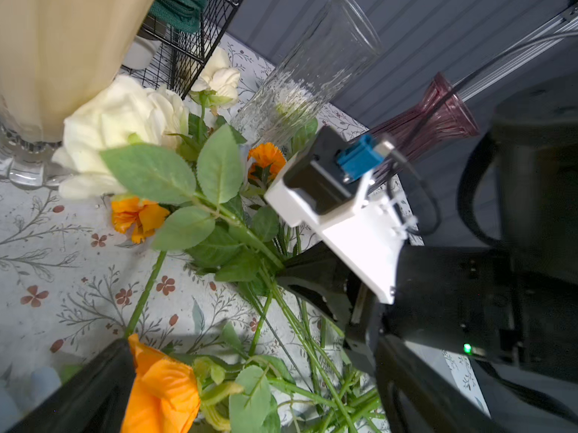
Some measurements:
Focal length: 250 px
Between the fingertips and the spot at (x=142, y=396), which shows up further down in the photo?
the spot at (x=142, y=396)
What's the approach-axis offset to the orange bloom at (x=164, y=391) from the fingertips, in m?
0.022 m
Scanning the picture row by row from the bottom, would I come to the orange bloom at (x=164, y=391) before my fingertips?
yes
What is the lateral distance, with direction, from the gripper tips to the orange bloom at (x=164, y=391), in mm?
50 mm left
